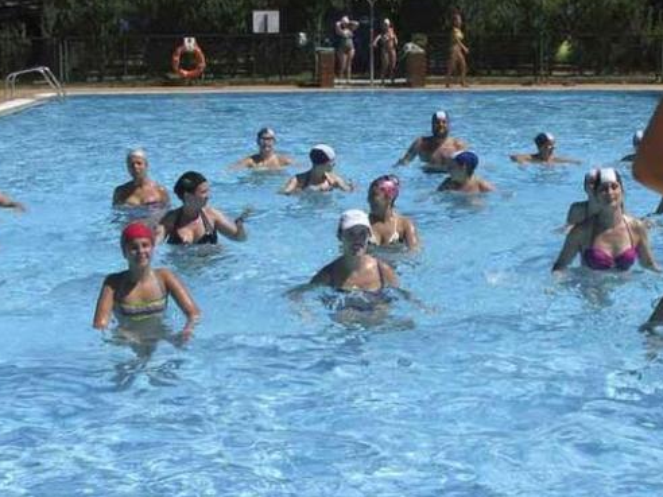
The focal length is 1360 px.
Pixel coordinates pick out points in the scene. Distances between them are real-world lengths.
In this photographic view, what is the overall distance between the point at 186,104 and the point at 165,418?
20920 millimetres

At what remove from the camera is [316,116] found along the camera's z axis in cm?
2431

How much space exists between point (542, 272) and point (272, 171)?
6128mm

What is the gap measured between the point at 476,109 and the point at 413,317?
16.6 metres

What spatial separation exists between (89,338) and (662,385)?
135 inches

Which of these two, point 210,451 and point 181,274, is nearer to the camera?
point 210,451

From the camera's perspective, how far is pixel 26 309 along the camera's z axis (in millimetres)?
9259

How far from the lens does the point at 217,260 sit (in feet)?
35.3

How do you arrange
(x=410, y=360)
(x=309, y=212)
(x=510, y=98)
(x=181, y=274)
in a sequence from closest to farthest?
(x=410, y=360), (x=181, y=274), (x=309, y=212), (x=510, y=98)

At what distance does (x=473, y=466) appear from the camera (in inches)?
229

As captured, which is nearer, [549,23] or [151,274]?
[151,274]

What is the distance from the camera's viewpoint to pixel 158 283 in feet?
27.4

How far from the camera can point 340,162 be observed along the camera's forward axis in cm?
1782

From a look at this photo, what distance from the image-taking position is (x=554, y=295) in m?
9.32

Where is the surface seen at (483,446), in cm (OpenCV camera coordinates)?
(68, 89, 612)

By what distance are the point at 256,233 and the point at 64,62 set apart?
22.5m

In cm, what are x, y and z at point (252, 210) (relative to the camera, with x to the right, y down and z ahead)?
(-78, -37, 1356)

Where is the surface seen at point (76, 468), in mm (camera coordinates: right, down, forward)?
(-1092, 941, 5897)

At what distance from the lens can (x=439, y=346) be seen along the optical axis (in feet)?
26.3

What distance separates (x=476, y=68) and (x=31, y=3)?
16064mm

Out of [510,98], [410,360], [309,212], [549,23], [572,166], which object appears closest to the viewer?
[410,360]

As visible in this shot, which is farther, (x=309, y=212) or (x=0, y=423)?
(x=309, y=212)

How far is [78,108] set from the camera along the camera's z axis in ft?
86.6
